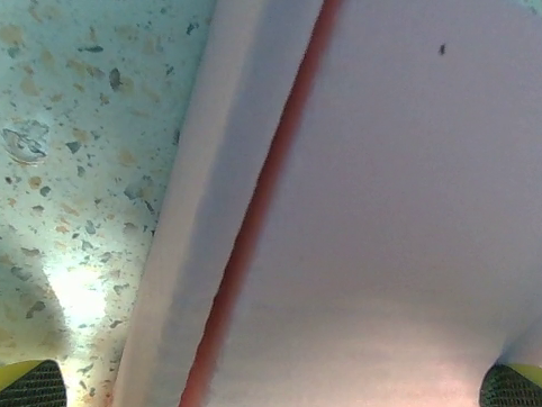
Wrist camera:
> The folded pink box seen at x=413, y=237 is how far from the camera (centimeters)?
9.0 centimetres
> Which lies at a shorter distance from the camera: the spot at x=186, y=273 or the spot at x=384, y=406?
The spot at x=186, y=273
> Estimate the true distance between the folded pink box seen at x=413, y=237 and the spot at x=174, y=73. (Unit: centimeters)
5.7 centimetres
